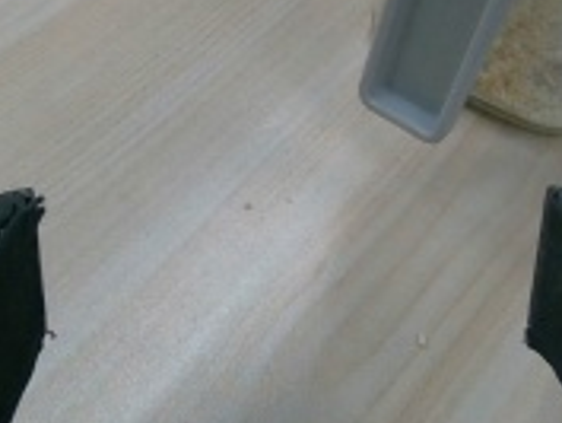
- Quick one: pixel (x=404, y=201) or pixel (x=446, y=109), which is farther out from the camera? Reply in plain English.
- Looks like pixel (x=404, y=201).
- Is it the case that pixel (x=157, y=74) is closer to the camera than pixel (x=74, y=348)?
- no
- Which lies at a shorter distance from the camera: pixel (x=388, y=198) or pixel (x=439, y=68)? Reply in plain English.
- Closer: pixel (x=439, y=68)
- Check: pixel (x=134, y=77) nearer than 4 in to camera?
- no
